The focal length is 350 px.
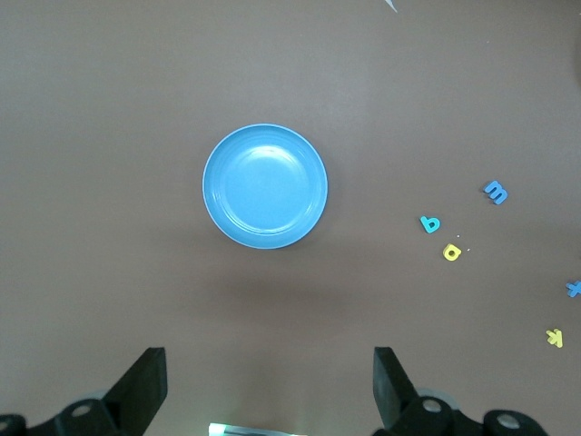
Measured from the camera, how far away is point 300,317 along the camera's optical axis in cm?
62.1

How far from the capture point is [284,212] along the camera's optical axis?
1.905ft

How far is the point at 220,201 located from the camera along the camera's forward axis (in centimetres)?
57.4

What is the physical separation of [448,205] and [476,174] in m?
0.07

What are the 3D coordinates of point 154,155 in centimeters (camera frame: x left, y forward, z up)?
(22.7, 57.4, 10.8)

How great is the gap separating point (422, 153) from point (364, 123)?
106mm

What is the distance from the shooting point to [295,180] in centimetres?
57.2

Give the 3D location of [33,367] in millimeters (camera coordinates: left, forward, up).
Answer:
(483, 648, -270)

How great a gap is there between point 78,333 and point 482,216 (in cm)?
73.9

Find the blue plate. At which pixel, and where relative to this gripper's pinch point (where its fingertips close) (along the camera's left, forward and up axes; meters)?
(264,186), offset (0.036, 0.411, 0.120)

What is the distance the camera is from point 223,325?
2.055 ft

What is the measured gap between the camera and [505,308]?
613mm

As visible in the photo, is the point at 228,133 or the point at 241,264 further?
the point at 241,264

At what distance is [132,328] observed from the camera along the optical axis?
63.0 cm

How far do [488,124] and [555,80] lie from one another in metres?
0.12

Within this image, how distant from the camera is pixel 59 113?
1.850ft

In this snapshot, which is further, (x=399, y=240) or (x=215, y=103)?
(x=399, y=240)

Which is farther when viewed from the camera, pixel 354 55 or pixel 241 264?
pixel 241 264
